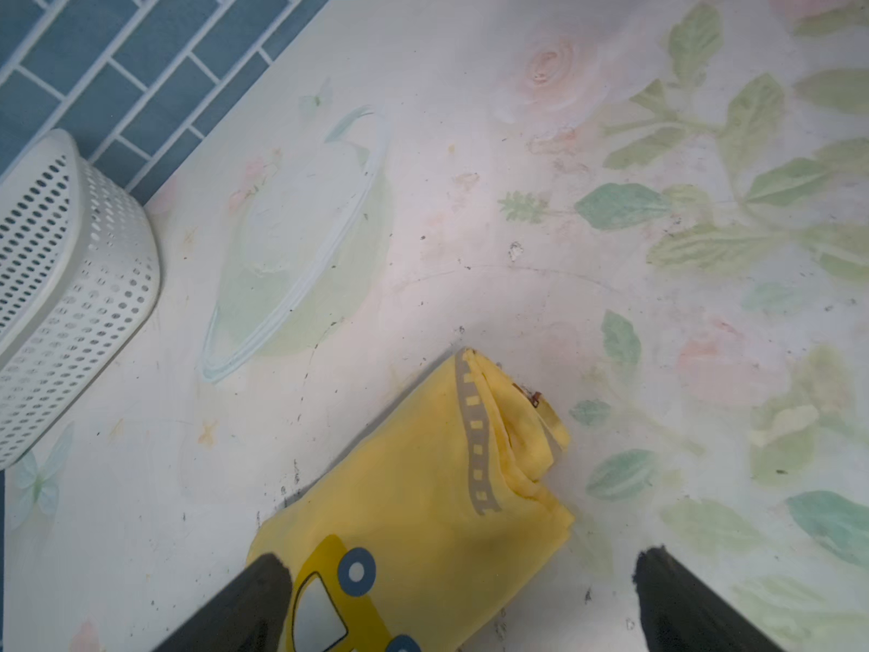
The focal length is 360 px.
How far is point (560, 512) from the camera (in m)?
0.177
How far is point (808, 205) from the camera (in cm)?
18.8
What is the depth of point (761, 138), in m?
0.204
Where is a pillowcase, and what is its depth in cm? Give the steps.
Location: (425, 479)
Endpoints: (348, 455), (493, 616)
Apparent size = sqrt((493 - 348)^2 + (616 - 455)^2) = 217 px
True size ≈ 10.3 cm
Distance from the camera = focal length * true size / apparent size = 360 * 10.3 / 217 = 17.1 cm
